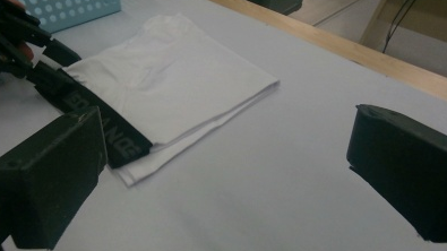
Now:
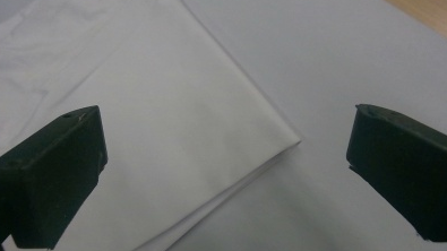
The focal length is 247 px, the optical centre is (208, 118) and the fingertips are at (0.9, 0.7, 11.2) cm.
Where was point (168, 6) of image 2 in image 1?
[207, 39]
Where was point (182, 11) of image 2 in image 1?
[214, 41]
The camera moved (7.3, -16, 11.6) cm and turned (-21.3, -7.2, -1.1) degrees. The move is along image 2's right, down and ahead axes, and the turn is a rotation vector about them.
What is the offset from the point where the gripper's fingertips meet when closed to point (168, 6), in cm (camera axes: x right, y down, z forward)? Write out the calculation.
In image 1: (207, 39)
Lens distortion: small
With the camera's turn undone = (207, 39) rotated by (21.3, 7.2, 1.1) degrees = (245, -83)
Parallax in y = -83 - 6 = -89 px
Pixels from centre = -83 - 118 = -201 px
Depth = (focal length × move down - pixels from centre × move ahead) / parallax = (247 × (-16) - (-201) × 11.6) / (-89) = (-3952 - (-2331.6)) / (-89) = -1620.4 / (-89) = 18.2 cm
Right of the camera = (x - centre x) × depth / focal length = (168 - 208) × 18.2 / 247 = -2.9 cm
Down from the camera = (y - centre y) × depth / focal length = (6 - 118) × 18.2 / 247 = -8.3 cm
From the fingertips = (right, down, depth) - fingertips = (-2.9, -8.3, 18.2) - (0.9, 0.7, 11.2) = (-3.8, -9.0, 7.0) cm
Is that point where the fingertips would close? no
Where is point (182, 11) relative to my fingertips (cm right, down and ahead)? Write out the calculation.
In image 1: (214, 41)
Lens distortion: small
With the camera's turn undone = (214, 41) rotated by (21.3, 7.2, 1.1) degrees = (253, -81)
Parallax in y = -81 - 11 = -92 px
Pixels from centre = -81 - 118 = -199 px
Depth = (focal length × move down - pixels from centre × move ahead) / parallax = (247 × (-16) - (-199) × 11.6) / (-92) = (-3952 - (-2308.4)) / (-92) = -1643.6 / (-92) = 17.9 cm
Right of the camera = (x - centre x) × depth / focal length = (182 - 208) × 17.9 / 247 = -1.9 cm
Down from the camera = (y - centre y) × depth / focal length = (11 - 118) × 17.9 / 247 = -7.8 cm
From the fingertips = (right, down, depth) - fingertips = (-1.9, -7.8, 17.9) - (0.9, 0.7, 11.2) = (-2.8, -8.5, 6.7) cm
Is that point where the fingertips would close? no
